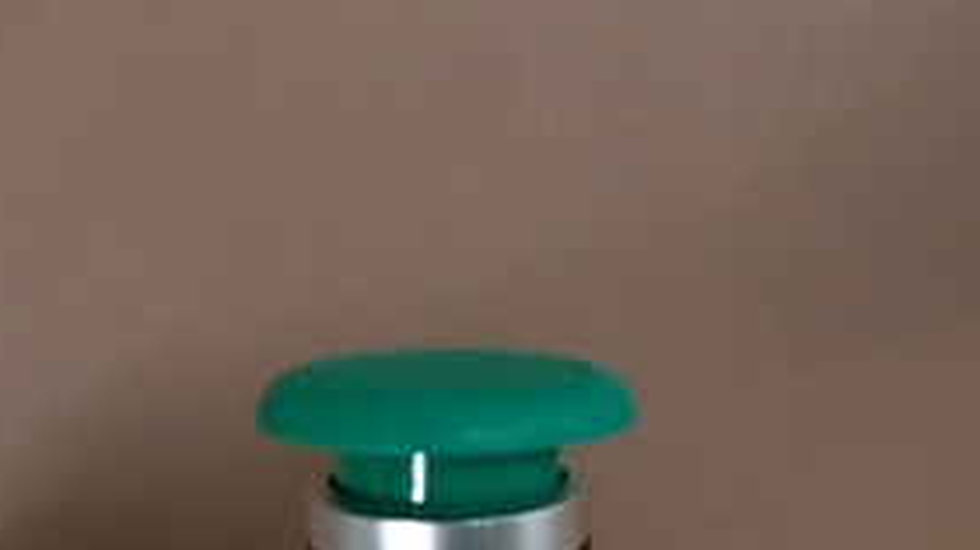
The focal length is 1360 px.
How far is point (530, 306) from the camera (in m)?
0.36
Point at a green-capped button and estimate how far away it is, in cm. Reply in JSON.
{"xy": [453, 436], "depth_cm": 12.6}
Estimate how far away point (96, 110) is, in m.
0.35
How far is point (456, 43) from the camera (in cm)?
35.2
